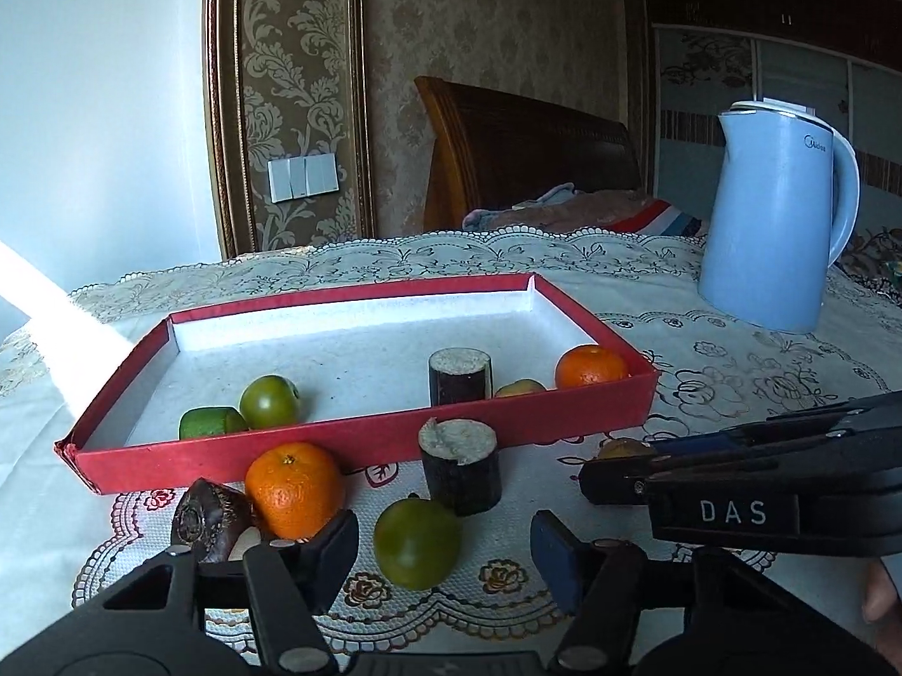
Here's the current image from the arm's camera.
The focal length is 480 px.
How wide is the green fruit at pixel (x=416, y=540), for grasping purposes (centimetres)? Answer in JSON.
Answer: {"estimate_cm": 3.2}
Distance from the wooden headboard at pixel (x=504, y=148) to the shallow red-rimmed tray at pixel (x=363, y=337) (centimetres)? Answer in JSON.
Answer: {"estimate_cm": 124.7}
Which sits in front relative to the camera, the green fruit at pixel (x=416, y=540) or the shallow red-rimmed tray at pixel (x=363, y=337)? Answer in JSON.
Answer: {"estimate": "green fruit"}
